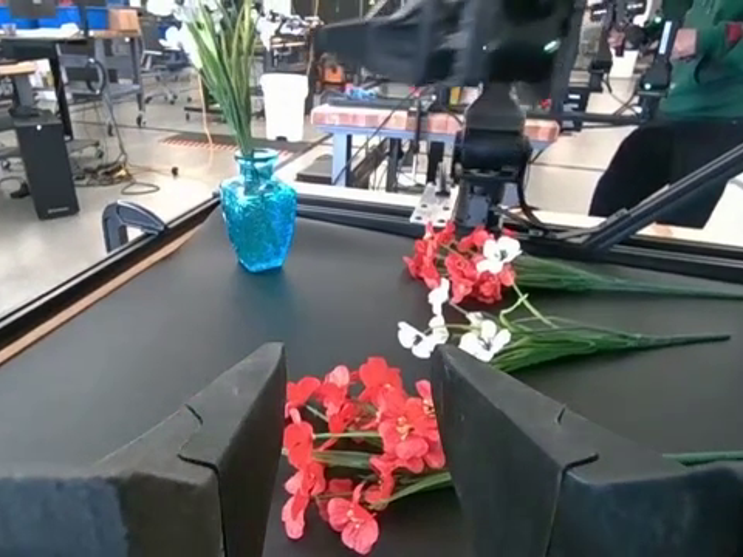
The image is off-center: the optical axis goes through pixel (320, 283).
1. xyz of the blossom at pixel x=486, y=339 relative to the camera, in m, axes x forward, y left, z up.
0.372, -0.124, -0.042
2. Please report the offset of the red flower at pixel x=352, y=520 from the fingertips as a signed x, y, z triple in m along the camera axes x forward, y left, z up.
0.148, -0.007, -0.103
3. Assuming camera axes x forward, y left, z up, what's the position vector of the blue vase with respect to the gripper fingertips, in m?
0.408, 0.072, 0.103
